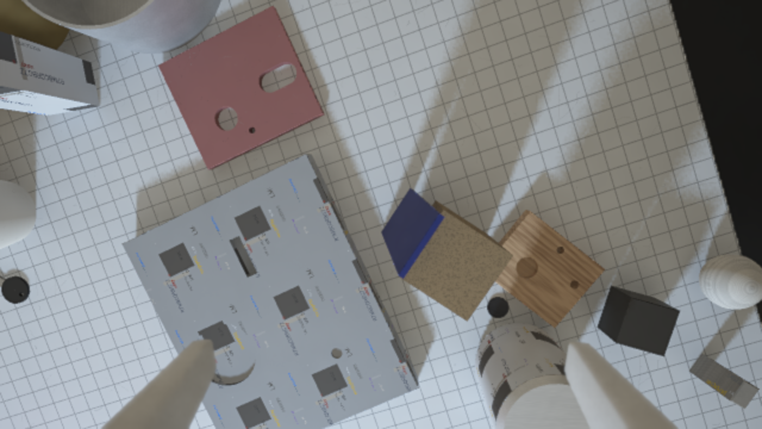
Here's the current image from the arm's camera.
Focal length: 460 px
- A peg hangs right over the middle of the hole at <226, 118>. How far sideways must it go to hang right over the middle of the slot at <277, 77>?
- About 5.6 cm
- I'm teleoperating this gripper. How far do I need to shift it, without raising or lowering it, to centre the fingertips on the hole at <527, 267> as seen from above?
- About 10.6 cm
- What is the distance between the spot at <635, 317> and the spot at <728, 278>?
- About 7.4 cm
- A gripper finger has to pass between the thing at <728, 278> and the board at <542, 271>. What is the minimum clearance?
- About 7.3 cm
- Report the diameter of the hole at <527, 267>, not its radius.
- About 1.8 cm
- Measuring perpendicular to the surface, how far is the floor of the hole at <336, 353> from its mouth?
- About 0.3 cm
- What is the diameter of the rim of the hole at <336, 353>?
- About 0.9 cm
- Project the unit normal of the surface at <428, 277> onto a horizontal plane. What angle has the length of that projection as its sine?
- About 0 deg
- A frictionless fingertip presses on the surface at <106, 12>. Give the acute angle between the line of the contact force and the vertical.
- About 0 deg
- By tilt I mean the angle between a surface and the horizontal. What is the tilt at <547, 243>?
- About 0 deg
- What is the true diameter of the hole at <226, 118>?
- About 2.0 cm
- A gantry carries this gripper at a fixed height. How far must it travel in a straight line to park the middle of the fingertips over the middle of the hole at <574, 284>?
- About 14.7 cm
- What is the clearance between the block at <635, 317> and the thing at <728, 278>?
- About 2.9 cm
